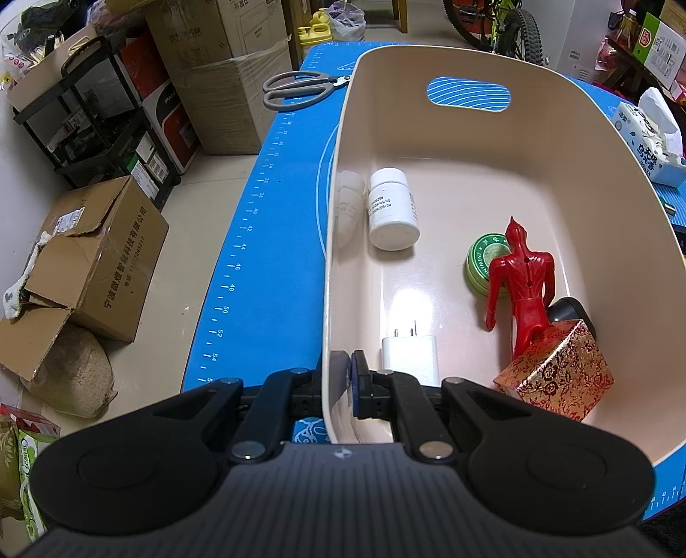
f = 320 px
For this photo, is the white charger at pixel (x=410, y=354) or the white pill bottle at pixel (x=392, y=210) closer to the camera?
the white charger

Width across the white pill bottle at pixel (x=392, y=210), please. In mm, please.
36 mm

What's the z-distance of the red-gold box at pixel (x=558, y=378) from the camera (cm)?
14.4 cm

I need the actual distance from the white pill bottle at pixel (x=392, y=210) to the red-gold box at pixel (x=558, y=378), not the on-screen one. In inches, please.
6.3 in

